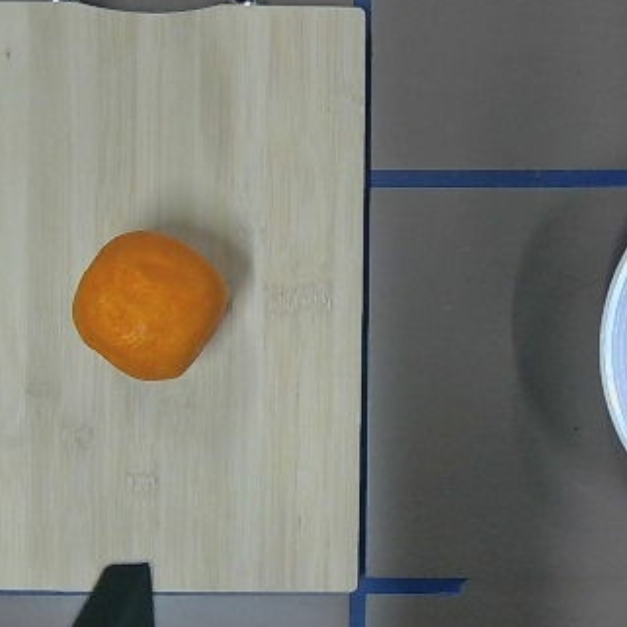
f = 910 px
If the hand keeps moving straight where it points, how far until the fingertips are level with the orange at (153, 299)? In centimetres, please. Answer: approximately 28.3cm
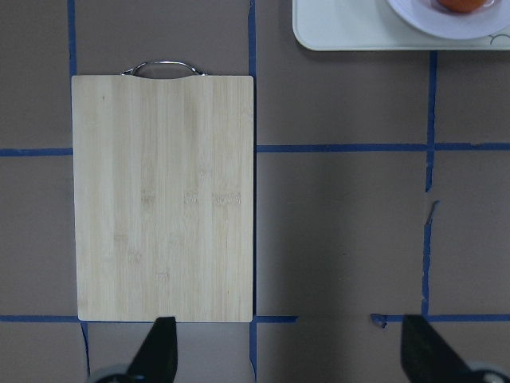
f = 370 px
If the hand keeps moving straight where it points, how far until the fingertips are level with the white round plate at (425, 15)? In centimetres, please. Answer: approximately 32.4cm
